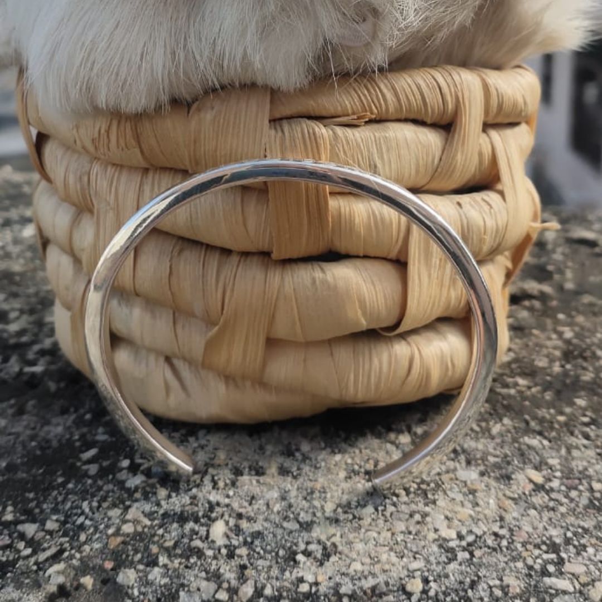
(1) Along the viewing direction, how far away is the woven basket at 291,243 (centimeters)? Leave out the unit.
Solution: 17.1
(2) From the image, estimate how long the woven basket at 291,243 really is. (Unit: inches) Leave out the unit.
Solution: 3.4
